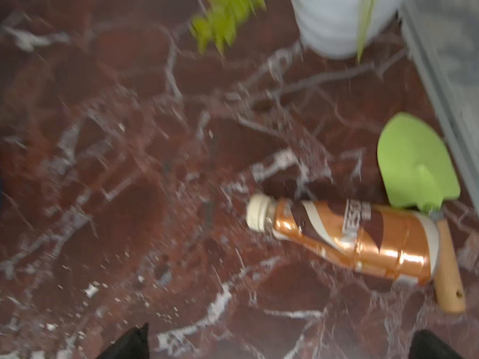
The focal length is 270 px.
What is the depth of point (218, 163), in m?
0.294
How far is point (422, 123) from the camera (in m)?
0.293
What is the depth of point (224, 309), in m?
0.270
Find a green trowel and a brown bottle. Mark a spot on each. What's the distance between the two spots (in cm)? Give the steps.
Green trowel: pixel (419, 175), depth ≈ 27.2 cm
Brown bottle: pixel (381, 241), depth ≈ 22.0 cm
Difference in the image plane ≈ 7.9 cm
Depth difference = 27.2 - 22.0 = 5.2 cm
Distance = √(difference in the image plane² + depth difference²) = √(7.9² + 5.2²) = 9.5 cm
